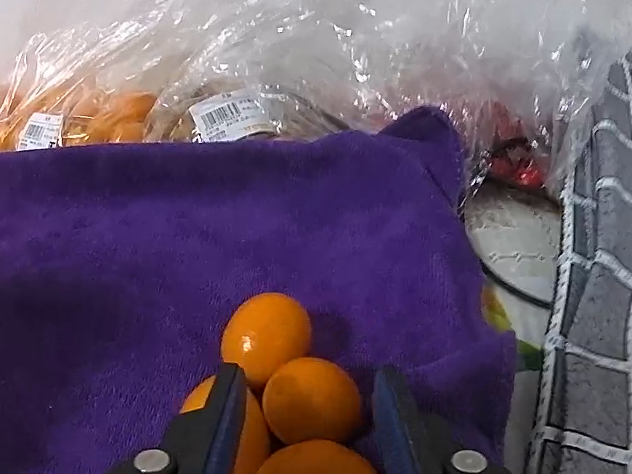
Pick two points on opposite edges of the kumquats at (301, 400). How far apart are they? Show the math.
True size: about 3.2 cm
Edges: (261, 402), (361, 398)
Size in the image = sqrt((361 - 261)^2 + (402 - 398)^2) = 100 px
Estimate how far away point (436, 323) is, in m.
0.15
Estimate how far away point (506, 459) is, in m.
0.14
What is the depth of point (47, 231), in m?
0.24
